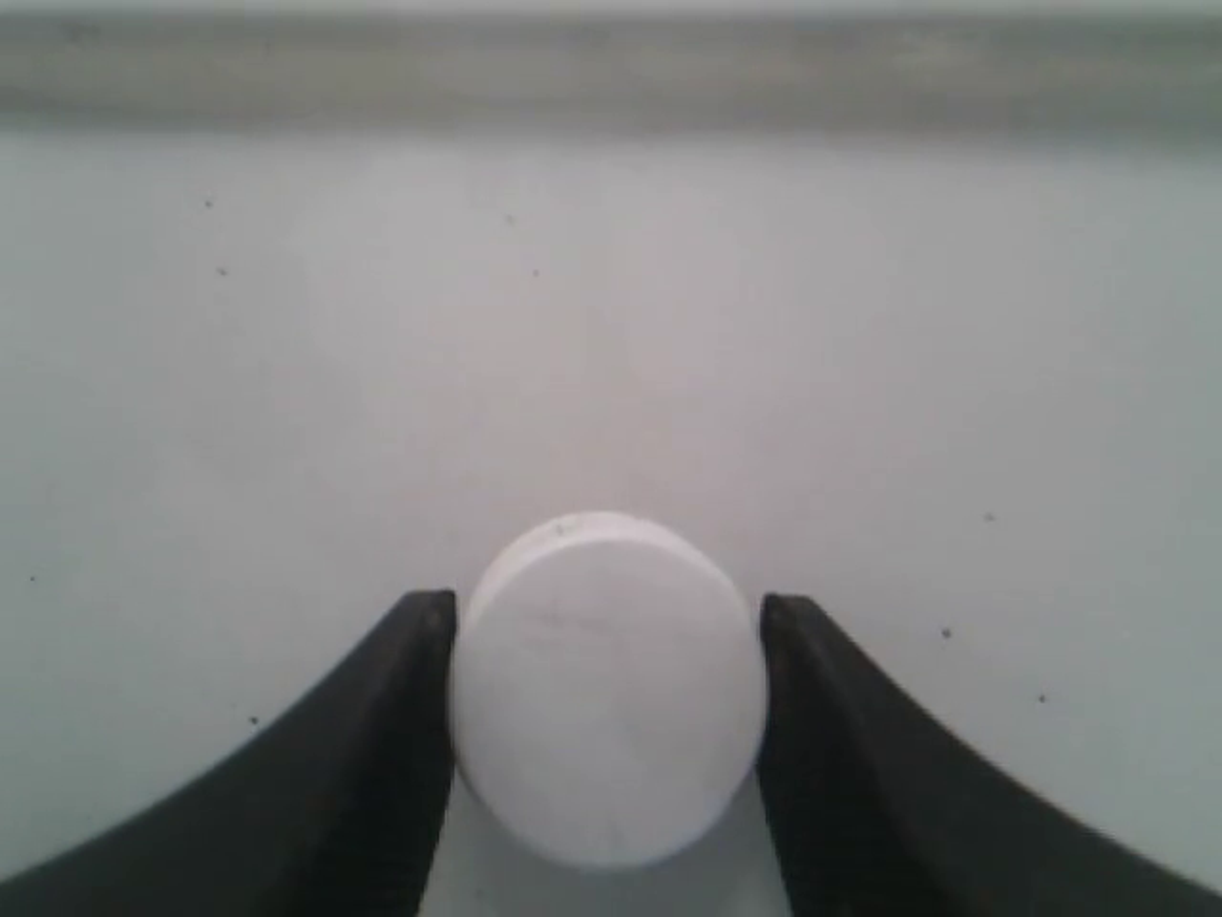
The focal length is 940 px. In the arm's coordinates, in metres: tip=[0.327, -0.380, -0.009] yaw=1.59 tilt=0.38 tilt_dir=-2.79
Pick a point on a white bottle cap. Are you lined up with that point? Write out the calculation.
White bottle cap: pixel (608, 707)
Going straight down, the gripper lands at: (636, 630)
Gap right in the image: about 0.001 m
Gap up in the image: about 0.002 m
Image right, in the arm's axes = (cos(yaw), sin(yaw)) = (cos(1.59), sin(1.59)) = (-0.019, 1.000)
Image up, in the arm's axes = (-sin(yaw), cos(yaw)) = (-1.000, -0.019)
Move = gap right * image right + gap up * image up = 0.001 * (-0.019, 1.000) + 0.002 * (-1.000, -0.019) = (-0.002, 0.001) m
Target = tip + move = (0.327, -0.380) + (-0.002, 0.001) = (0.325, -0.379) m
Distance to move = sqrt((-0.002)^2 + 0.001^2) = 0.002 m
Lined up (within 0.02 m)? 0.002 < 0.02, so yes
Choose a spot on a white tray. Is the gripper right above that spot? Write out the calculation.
White tray: pixel (611, 287)
Going straight down, the gripper lands at: (636, 630)
Gap right in the image: about -0.005 m
Gap up in the image: about 0.052 m
Image right, in the arm's axes = (cos(yaw), sin(yaw)) = (cos(1.59), sin(1.59)) = (-0.019, 1.000)
Image up, in the arm's axes = (-sin(yaw), cos(yaw)) = (-1.000, -0.019)
Move = gap right * image right + gap up * image up = -0.005 * (-0.019, 1.000) + 0.052 * (-1.000, -0.019) = (-0.052, -0.006) m
Target = tip + move = (0.327, -0.380) + (-0.052, -0.006) = (0.275, -0.386) m
Distance to move = sqrt((-0.052)^2 + (-0.006)^2) = 0.052 m
Lined up (within 0.02 m)? 0.052 >= 0.02, so no
